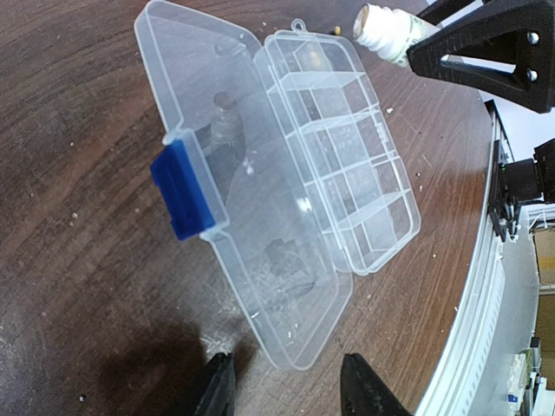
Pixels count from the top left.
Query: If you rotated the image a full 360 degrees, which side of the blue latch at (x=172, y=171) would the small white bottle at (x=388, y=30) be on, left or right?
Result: right
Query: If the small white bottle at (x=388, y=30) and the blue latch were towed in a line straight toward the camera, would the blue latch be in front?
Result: yes
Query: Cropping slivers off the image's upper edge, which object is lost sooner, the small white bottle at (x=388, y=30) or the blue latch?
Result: the small white bottle
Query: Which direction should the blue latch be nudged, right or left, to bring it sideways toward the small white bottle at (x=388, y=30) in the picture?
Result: right
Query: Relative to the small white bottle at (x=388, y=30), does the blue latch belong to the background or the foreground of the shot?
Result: the foreground
